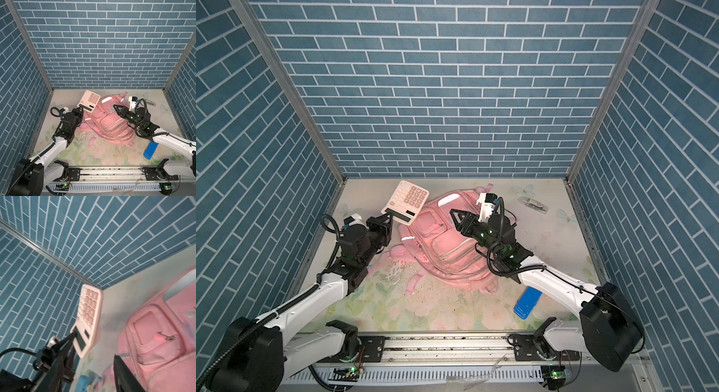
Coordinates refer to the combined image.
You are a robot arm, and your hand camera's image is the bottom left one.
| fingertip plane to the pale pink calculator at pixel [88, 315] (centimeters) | 14.9 |
